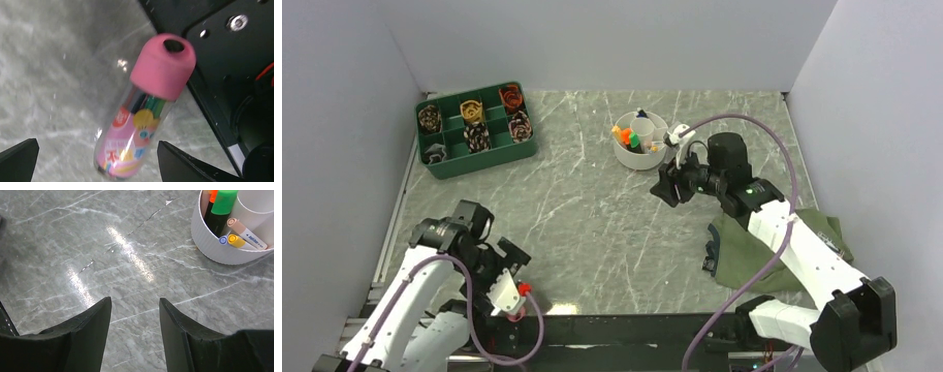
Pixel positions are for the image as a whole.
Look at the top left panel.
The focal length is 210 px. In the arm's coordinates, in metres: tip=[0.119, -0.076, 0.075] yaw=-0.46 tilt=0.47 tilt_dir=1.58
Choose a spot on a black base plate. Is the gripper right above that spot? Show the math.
Black base plate: at (236, 70)
Spot straight below the gripper: (111, 117)
Error right in the picture ≈ 0.098 m
Error up in the picture ≈ 0.044 m
Picture right, in the arm's axes = (cos(yaw), sin(yaw)) = (cos(-0.46), sin(-0.46)) = (0.896, -0.444)
Picture up, in the arm's axes = (-sin(yaw), cos(yaw)) = (0.444, 0.896)
Move = error right × picture right + error up × picture up = 0.098 × (0.896, -0.444) + 0.044 × (0.444, 0.896) = (0.107, -0.004) m
Target = tip + move = (0.119, -0.076) + (0.107, -0.004) = (0.226, -0.080) m
Distance to move = √(0.107² + (-0.004)²) = 0.107 m
Lined up (within 0.02 m)? 0.107 ≥ 0.02, so no
